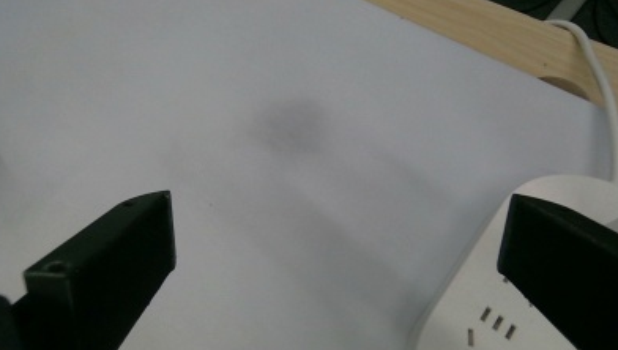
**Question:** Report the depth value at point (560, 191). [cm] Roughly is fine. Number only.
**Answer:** 21

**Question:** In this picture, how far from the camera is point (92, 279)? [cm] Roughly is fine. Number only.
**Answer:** 6

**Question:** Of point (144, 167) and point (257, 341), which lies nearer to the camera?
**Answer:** point (257, 341)

